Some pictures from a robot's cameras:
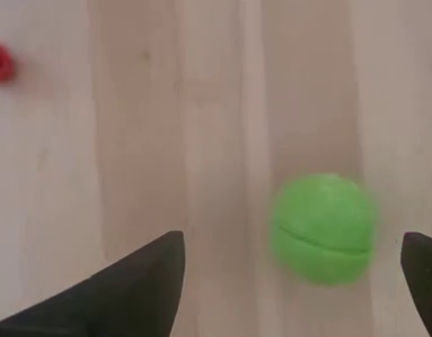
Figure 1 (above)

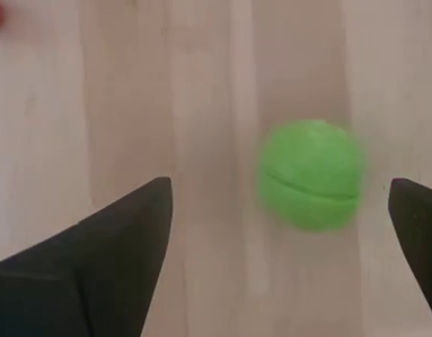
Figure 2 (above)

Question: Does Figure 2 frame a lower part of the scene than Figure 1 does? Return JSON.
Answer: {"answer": "yes"}

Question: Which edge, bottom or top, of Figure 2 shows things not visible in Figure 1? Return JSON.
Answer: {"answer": "bottom"}

